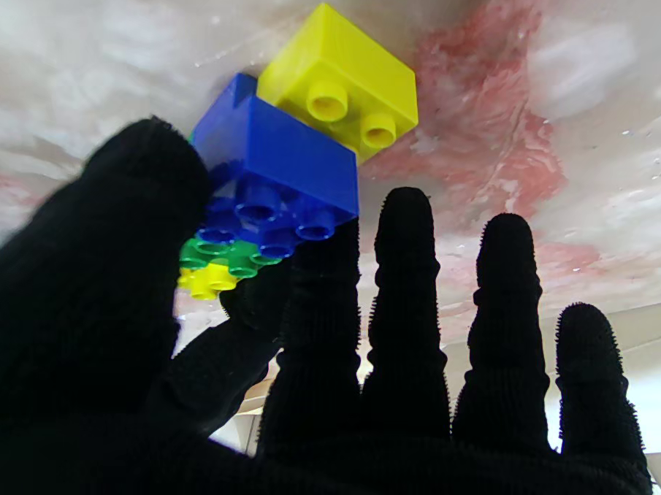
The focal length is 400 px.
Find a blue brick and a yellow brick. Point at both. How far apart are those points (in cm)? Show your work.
Blue brick: at (284, 172), depth ≈ 9.2 cm
Yellow brick: at (333, 79), depth ≈ 9.5 cm
Difference across the image ≈ 2.5 cm
Depth difference = 9.5 - 9.2 = 0.3 cm
Straight-line distance = sqrt(difference across the image^2 + depth difference^2) = sqrt(2.5^2 + 0.3^2) = 2.5 cm
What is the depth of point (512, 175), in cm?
17.7
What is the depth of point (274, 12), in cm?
10.1
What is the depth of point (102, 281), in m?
0.060
